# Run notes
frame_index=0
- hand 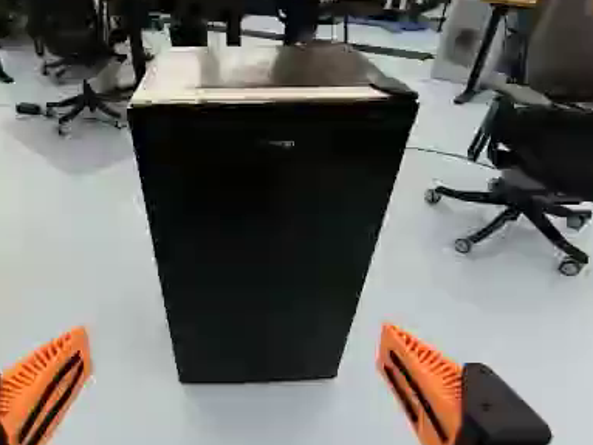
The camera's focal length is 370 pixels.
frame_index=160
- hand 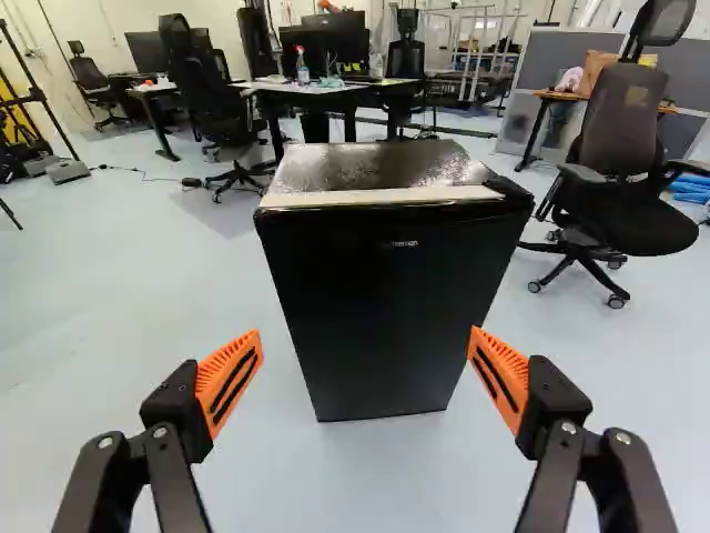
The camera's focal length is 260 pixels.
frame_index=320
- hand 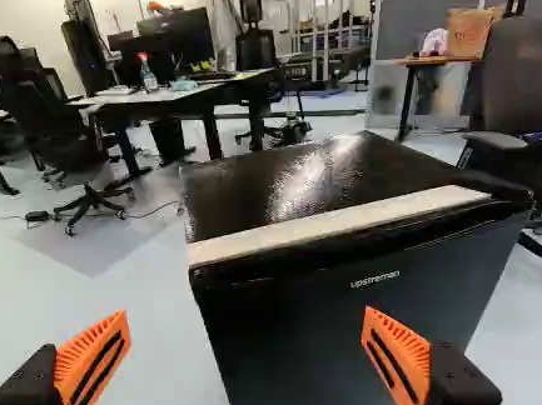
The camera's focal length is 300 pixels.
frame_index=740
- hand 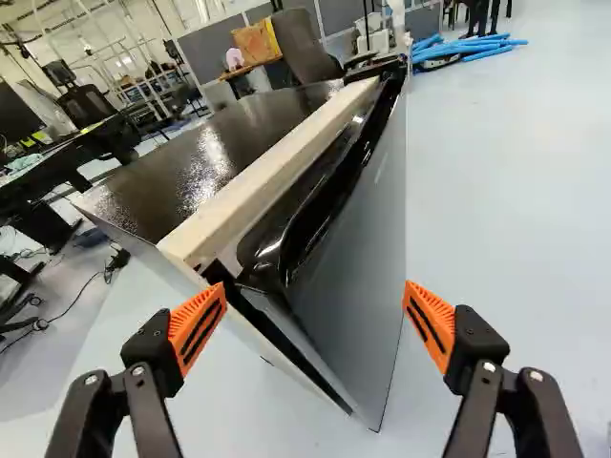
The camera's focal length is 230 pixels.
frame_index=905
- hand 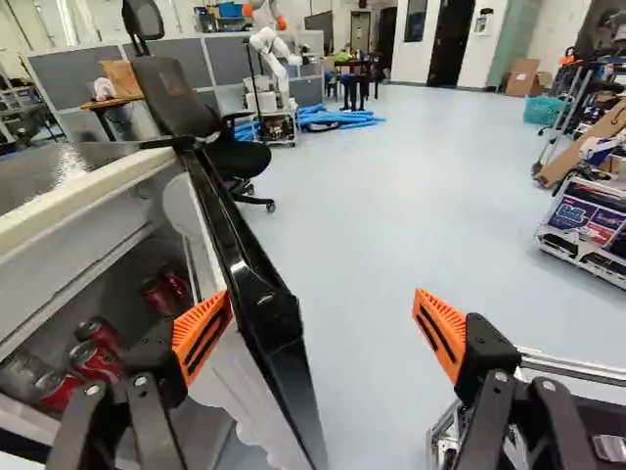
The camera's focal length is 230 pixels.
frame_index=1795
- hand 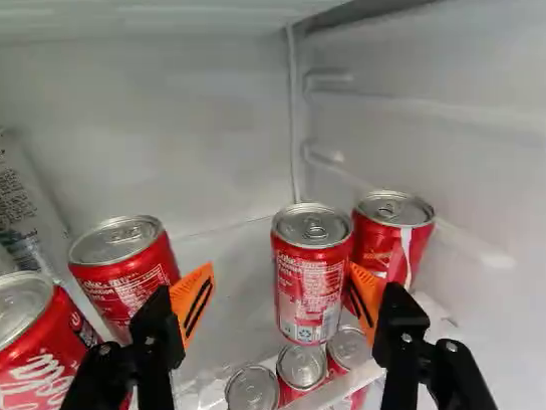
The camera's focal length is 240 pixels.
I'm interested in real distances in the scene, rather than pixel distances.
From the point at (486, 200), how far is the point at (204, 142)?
Somewhere around 0.30 m.
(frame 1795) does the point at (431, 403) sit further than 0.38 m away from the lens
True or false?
False
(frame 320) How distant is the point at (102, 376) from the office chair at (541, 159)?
I get 1.78 m.
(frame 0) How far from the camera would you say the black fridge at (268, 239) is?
That's 0.75 m.
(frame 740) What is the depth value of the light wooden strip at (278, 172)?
Estimated at 0.24 m.
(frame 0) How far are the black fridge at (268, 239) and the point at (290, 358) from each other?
My estimate is 0.43 m.
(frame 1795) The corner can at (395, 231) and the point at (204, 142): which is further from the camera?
It's the point at (204, 142).
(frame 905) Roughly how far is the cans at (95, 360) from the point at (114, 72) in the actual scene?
Close to 2.79 m.
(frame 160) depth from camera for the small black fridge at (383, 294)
Roughly 0.55 m.
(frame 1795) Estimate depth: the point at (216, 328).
The point at (216, 328) sits about 0.36 m away.
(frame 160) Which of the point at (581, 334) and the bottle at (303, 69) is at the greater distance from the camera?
The bottle at (303, 69), I'd say.
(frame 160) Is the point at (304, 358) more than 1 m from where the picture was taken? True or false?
False
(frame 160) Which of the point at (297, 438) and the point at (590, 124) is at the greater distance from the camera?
The point at (590, 124) is further away.
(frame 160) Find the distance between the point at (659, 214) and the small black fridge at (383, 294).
approx 1.45 m
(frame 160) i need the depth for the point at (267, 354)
Roughly 1.15 m.
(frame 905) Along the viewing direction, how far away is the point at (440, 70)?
6.16 m from the camera.
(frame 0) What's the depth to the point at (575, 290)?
Its depth is about 1.54 m.
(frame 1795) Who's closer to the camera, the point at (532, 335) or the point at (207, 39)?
The point at (532, 335), by the look of it.
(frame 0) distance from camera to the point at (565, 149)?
I'd estimate 1.46 m.
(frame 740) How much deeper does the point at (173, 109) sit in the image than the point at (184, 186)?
It's 4.46 m farther away.
